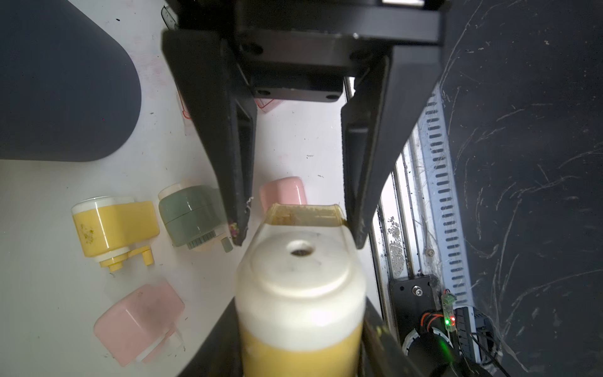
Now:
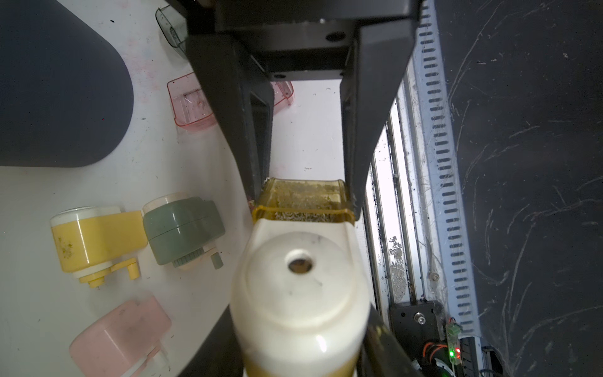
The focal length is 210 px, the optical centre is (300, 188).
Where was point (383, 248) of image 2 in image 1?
[382, 228]
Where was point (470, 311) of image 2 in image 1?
[463, 283]
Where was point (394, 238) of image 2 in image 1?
[392, 218]
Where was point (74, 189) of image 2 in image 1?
[87, 182]
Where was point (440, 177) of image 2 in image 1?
[433, 160]
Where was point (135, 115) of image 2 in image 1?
[143, 110]
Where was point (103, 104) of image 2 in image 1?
[114, 99]
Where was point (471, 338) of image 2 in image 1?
[465, 308]
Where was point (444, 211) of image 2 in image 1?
[437, 191]
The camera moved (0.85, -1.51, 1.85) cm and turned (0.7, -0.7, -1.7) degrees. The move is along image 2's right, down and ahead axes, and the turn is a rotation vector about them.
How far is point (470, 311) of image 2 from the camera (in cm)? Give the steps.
In image 1: (463, 283)
Lens distortion: small, but non-square pixels can throw off triangulation
Depth ≈ 28.5 cm
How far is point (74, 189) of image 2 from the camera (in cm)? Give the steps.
In image 1: (87, 182)
Lens distortion: small
Without the rotation = (87, 182) rotated by (-0.7, 0.7, 1.7) degrees = (92, 178)
Disparity in x = 92 - 74 = 18 px
Pixels from centre = 92 - 300 = -208 px
Depth = (focal length · move right - pixels from centre · move ahead) / disparity = (210 · 0.85 - (-208) · 1.85) / 18 = (178.5 - (-384.8)) / 18 = 563.3 / 18 = 31.3 cm
